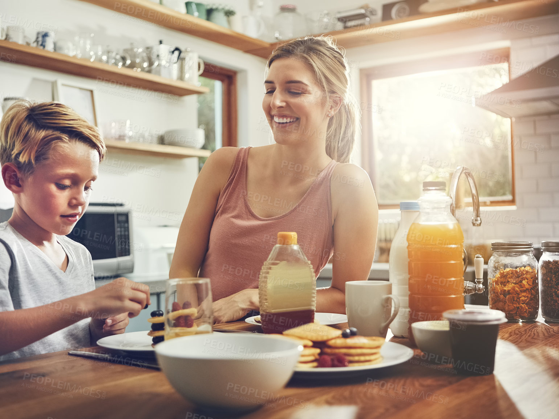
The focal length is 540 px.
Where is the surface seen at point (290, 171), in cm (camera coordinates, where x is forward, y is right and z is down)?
(165, 3, -12)

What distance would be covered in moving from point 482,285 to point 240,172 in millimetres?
814

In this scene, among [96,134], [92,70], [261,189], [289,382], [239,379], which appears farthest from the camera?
[92,70]

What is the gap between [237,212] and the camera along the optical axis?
1.57 meters

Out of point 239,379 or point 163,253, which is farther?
point 163,253

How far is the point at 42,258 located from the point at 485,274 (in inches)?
92.1

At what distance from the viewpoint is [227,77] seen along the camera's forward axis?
14.0 ft

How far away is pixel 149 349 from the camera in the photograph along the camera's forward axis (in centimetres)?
80

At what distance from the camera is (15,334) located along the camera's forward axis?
3.10 ft

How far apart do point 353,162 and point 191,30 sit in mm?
2279

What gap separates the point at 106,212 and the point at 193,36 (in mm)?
1613

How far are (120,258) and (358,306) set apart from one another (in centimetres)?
211

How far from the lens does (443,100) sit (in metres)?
3.91

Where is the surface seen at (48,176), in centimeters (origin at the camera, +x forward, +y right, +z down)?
(122, -52, -7)

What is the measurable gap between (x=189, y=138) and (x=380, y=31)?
1.55 m

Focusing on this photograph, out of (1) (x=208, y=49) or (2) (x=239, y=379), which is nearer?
(2) (x=239, y=379)

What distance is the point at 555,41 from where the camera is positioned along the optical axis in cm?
346

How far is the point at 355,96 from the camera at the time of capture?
4.22 meters

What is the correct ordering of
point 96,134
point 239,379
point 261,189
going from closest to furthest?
point 239,379 → point 96,134 → point 261,189

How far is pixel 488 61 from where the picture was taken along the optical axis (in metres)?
3.74

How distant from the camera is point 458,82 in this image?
3871 millimetres

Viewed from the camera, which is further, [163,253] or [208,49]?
[208,49]

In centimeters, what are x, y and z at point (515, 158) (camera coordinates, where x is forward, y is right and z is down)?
(357, 157, -34)
